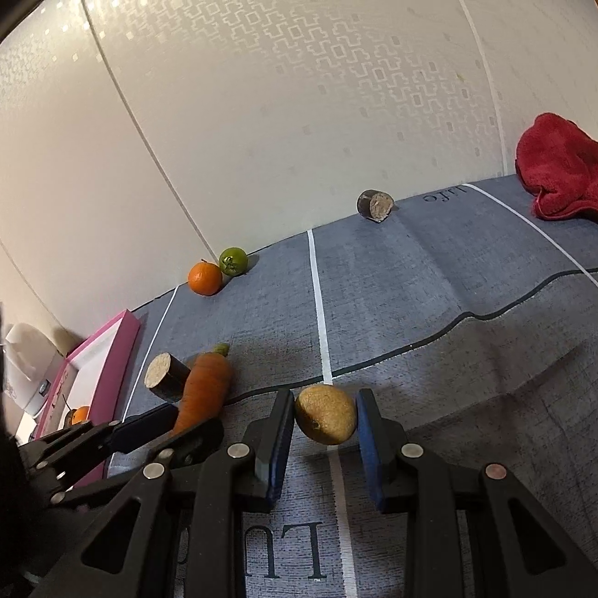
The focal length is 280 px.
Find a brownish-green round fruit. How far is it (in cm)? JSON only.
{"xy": [324, 410], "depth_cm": 10.9}
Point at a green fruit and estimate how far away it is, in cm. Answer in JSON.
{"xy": [234, 260], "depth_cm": 28.5}
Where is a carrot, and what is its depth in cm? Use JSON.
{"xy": [209, 381], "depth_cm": 16.9}
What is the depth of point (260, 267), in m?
0.30
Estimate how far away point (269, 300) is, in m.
0.25
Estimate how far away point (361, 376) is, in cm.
15.6
